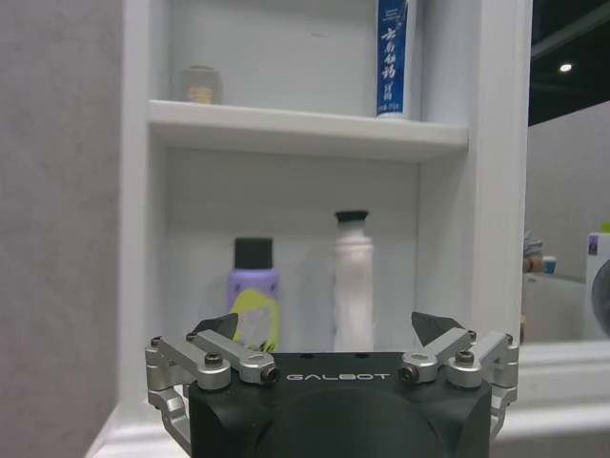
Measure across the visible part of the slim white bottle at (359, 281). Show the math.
True size ≈ 3.3 cm
Edges: (335, 281), (373, 281)
Apparent size = 373 - 335 = 38 px
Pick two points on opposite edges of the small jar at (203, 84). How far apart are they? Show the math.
True size ≈ 3.3 cm
Edges: (181, 82), (221, 86)
Apparent size = sqrt((221 - 181)^2 + (86 - 82)^2) = 40 px
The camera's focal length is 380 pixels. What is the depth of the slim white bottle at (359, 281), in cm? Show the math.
Distance from the camera = focal length * true size / apparent size = 380 * 3.3 / 38 = 33.0 cm
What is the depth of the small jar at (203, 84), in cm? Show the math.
Distance from the camera = focal length * true size / apparent size = 380 * 3.3 / 40 = 31.4 cm
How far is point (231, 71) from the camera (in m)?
0.349
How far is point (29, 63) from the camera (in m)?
0.327
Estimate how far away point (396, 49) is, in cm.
36.0
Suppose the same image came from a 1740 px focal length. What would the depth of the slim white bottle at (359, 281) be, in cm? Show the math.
Distance from the camera = focal length * true size / apparent size = 1740 * 3.3 / 38 = 151.1 cm
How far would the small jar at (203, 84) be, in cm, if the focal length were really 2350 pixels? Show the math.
Distance from the camera = focal length * true size / apparent size = 2350 * 3.3 / 40 = 193.9 cm
